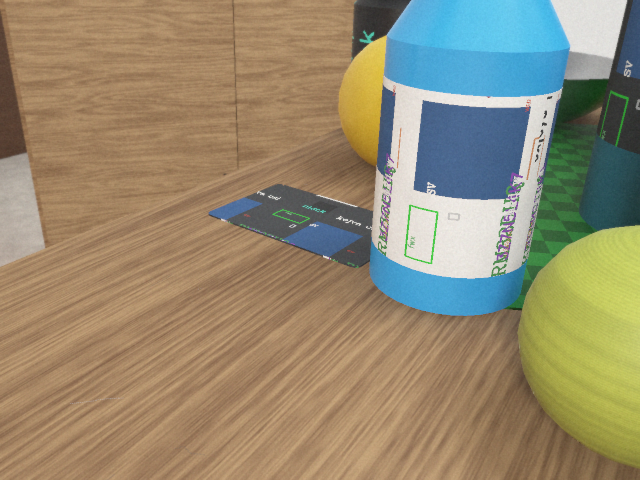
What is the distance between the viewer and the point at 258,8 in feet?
3.94

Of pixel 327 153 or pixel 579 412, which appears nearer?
pixel 579 412

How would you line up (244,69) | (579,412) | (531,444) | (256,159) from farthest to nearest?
(256,159), (244,69), (531,444), (579,412)

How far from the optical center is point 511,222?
0.646ft

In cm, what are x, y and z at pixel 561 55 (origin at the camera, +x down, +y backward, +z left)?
(-5.5, -18.0, -7.3)

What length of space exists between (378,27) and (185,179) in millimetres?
978

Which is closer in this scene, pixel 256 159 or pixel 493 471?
pixel 493 471

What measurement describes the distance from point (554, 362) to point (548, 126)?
0.278 feet

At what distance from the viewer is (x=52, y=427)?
156 mm

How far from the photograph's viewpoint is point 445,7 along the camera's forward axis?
177 mm

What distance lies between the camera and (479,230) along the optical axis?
195 mm

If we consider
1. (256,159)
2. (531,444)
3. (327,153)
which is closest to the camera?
(531,444)

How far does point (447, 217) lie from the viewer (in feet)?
0.64

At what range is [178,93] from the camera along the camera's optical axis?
47.76 inches

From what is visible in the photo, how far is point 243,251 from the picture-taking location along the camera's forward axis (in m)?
0.25

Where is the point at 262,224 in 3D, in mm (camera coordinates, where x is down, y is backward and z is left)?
(-7, -274, 26)

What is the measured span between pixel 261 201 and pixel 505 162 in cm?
14.3

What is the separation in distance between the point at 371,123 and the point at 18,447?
0.711 ft

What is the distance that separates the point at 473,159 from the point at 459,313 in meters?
0.06

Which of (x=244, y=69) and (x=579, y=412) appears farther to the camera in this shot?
(x=244, y=69)

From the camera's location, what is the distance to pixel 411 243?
0.669 ft

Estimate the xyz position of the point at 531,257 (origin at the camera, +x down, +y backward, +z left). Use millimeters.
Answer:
(7, -252, -89)

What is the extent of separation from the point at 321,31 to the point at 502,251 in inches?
45.45
